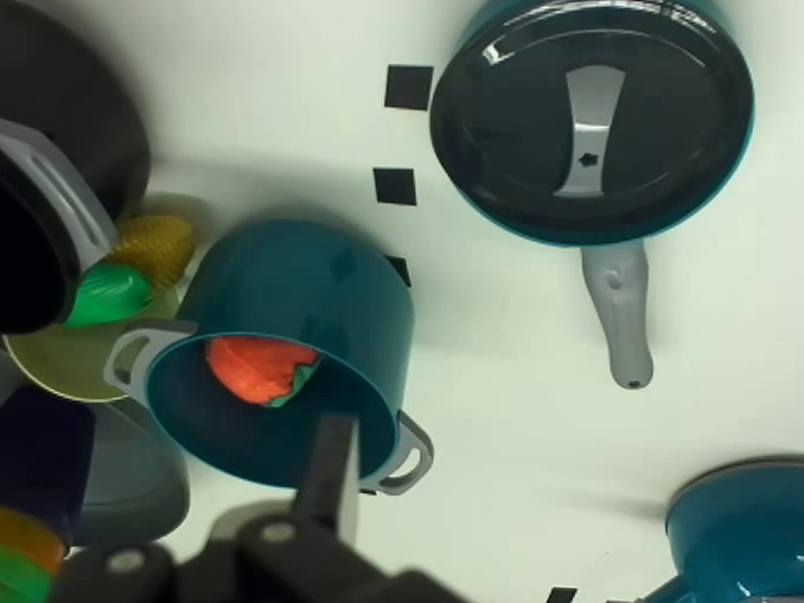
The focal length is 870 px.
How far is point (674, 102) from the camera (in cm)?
30.9
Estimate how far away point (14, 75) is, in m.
0.298
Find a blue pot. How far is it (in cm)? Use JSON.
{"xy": [321, 292], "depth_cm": 36.6}
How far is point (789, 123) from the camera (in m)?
0.340
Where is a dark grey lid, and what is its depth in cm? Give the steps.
Location: (516, 145)
Endpoints: (432, 117), (751, 117)
Apparent size = 751 - 432 = 319 px
Actual size ≈ 11.3 cm
Depth = focal length · actual size / apparent size = 870 · 11.3 / 319 = 30.8 cm
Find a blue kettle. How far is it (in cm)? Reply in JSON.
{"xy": [748, 534], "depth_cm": 46.8}
